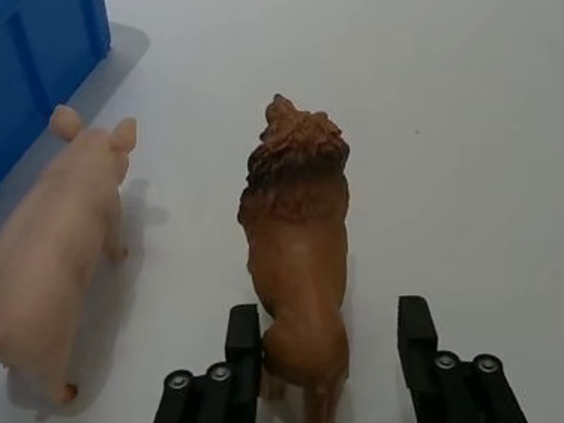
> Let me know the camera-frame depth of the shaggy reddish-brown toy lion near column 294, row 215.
16.8 centimetres
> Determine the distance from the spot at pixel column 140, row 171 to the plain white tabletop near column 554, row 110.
19.7 centimetres
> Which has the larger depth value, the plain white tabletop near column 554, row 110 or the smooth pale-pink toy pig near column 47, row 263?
The plain white tabletop
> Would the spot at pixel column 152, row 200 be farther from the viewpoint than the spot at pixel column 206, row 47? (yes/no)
No
